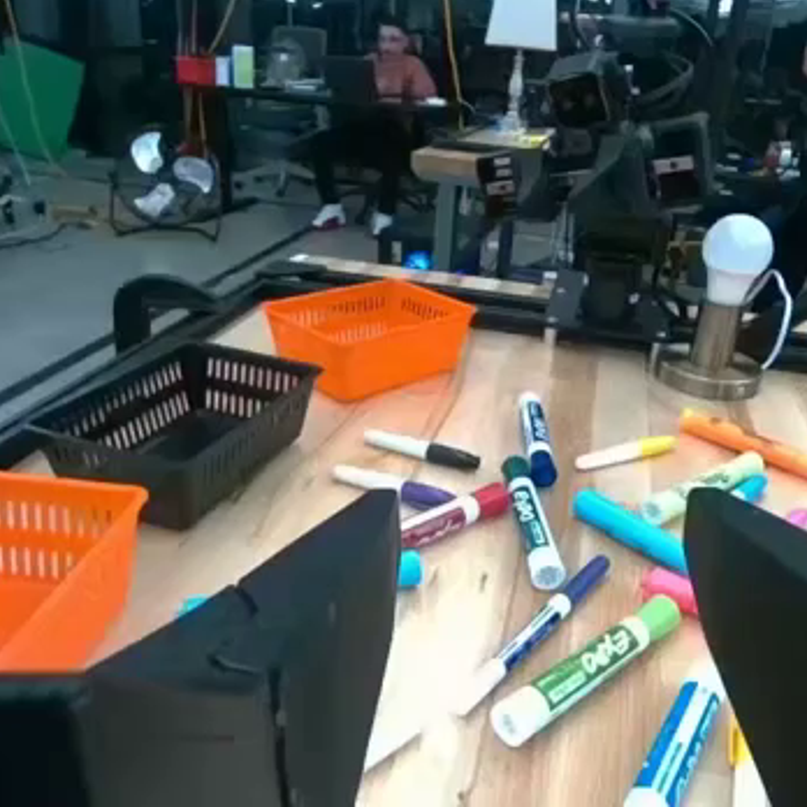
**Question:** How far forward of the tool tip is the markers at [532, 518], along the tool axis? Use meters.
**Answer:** About 0.293 meters.

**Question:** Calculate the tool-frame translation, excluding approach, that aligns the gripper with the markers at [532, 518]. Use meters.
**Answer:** Right: 0.019 meters / down: 0.161 meters.

